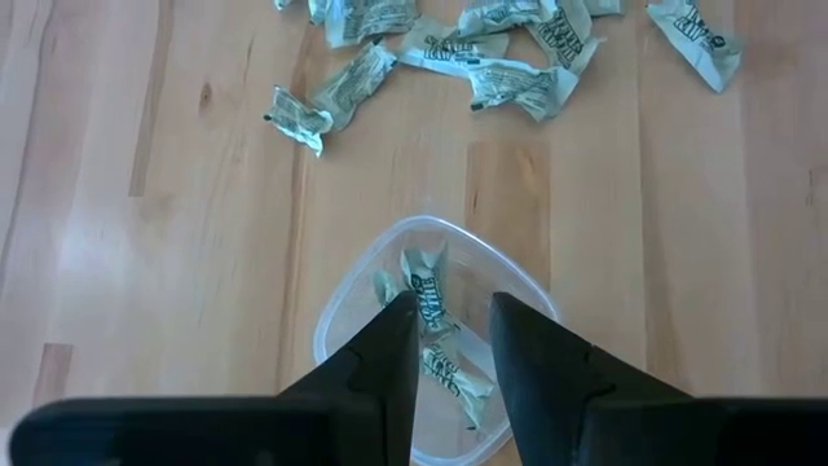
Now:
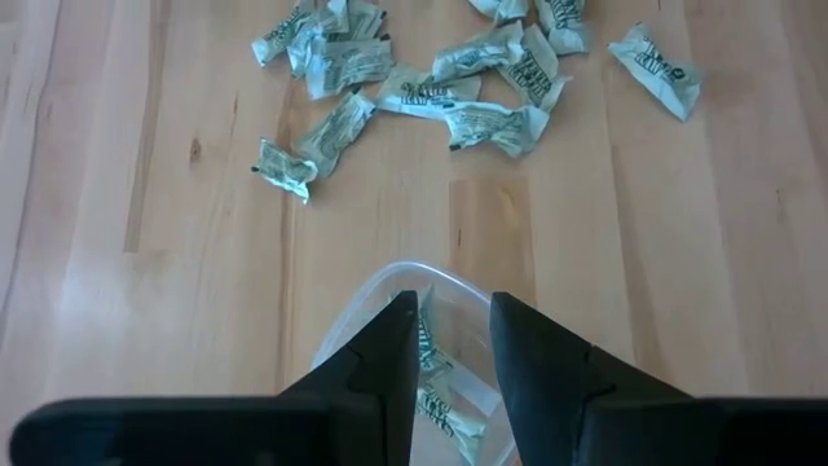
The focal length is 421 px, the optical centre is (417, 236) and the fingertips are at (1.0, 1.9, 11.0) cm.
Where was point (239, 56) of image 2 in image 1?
out of view
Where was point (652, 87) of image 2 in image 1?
[689, 55]
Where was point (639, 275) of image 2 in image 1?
[659, 249]
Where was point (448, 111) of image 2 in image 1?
[472, 68]
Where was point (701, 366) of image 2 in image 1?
[714, 348]
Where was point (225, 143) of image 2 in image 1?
[238, 88]
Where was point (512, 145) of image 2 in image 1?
[538, 108]
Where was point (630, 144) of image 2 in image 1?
[660, 114]
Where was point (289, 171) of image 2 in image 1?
[302, 121]
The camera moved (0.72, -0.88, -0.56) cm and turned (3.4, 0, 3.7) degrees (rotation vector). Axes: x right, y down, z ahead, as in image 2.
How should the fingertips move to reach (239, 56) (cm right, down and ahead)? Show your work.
In image 1: out of view, so can't triangulate
Depth by eye ≈ 28.8 cm
Right of the camera ≈ -12.3 cm
Down from the camera ≈ -12.5 cm
From the fingertips = (right, down, depth) - fingertips = (-12.3, -12.5, 28.8) - (1.0, 1.9, 11.0) = (-13.3, -14.4, 17.8) cm
Between the fingers? no
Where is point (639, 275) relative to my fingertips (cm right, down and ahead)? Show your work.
In image 1: (659, 249)
Lens distortion: small
Corrected for the turn = (659, 249) rotated by (-3.4, 0, -3.7) degrees = (661, 258)
Disparity in x = 661 - 639 = 22 px
Pixels from centre = 661 - 417 = 244 px
Depth = (focal length × move right - pixels from centre × move ahead) / disparity = (421 × 0.72 - 244 × (-0.56)) / 22 = (303.12 - (-136.64)) / 22 = 439.76 / 22 = 20.0 cm
Right of the camera ≈ 10.7 cm
Down from the camera ≈ 1.8 cm
From the fingertips = (right, down, depth) - fingertips = (10.7, 1.8, 20.0) - (1.0, 1.9, 11.0) = (9.7, -0.1, 9.0) cm
Between the fingers? no
